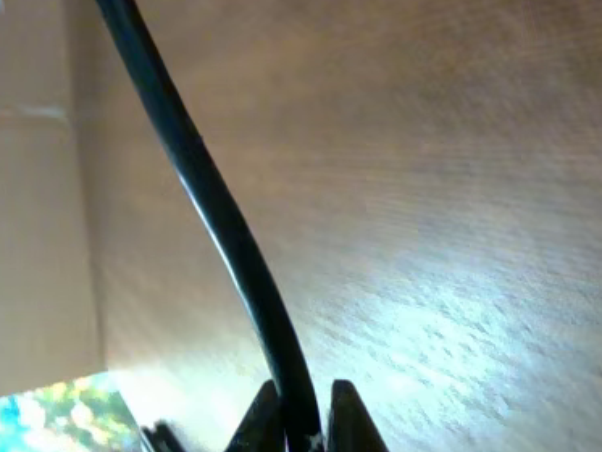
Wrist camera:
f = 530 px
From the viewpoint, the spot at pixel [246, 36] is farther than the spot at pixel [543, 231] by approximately 132 mm.
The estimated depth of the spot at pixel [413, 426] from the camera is 183 mm.
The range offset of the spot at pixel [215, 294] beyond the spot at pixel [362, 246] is 147 mm.
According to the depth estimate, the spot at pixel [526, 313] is 137 mm from the camera.
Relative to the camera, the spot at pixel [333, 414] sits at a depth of 78 mm.
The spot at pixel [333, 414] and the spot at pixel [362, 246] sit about 123 mm from each other.
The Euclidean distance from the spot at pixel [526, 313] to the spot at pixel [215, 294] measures 238 mm.
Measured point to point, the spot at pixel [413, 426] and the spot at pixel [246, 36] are 196 mm apart.
